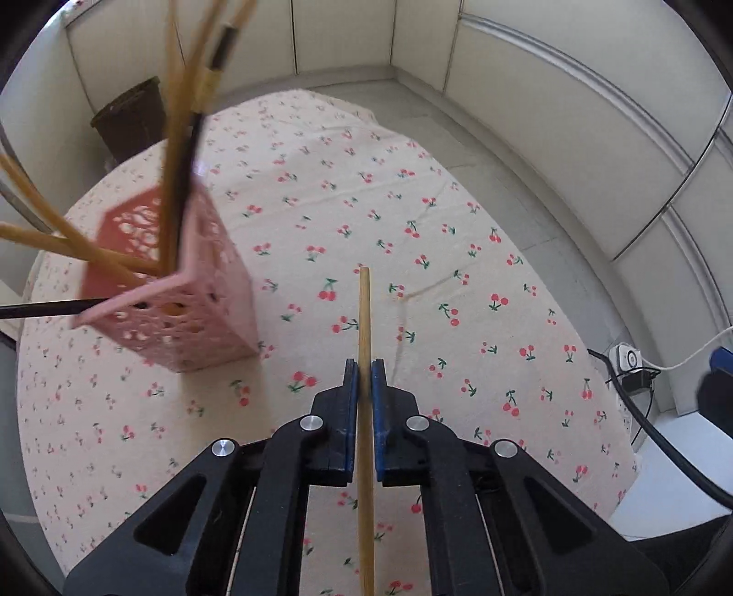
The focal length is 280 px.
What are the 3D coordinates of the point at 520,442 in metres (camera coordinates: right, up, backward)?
(0.105, -0.097, -0.154)

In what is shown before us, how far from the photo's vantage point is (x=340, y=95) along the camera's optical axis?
2.959 feet

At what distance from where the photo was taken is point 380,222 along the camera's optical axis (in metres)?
0.232

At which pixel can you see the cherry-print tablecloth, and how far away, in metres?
(412, 206), 0.243 metres

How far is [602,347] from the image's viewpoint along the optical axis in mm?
467

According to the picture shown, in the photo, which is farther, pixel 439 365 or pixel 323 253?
pixel 323 253

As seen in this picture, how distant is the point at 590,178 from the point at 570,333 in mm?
509

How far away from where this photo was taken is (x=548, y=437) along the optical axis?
154mm

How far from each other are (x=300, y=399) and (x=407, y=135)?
2.763 feet

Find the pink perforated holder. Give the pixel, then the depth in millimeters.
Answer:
[183, 312], 108 millimeters

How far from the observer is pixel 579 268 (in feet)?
1.841

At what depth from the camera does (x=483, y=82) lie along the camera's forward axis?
0.581m

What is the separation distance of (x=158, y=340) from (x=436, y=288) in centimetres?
18.6

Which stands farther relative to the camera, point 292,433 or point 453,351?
point 453,351

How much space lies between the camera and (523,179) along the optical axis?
26.63 inches

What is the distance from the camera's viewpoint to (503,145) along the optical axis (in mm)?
677

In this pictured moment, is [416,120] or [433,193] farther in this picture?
[416,120]

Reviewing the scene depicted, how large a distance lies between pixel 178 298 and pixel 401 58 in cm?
124.2

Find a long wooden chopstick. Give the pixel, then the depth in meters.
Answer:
[364, 312], 0.138 meters

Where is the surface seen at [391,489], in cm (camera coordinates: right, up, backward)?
(1.5, -11.4, -14.2)
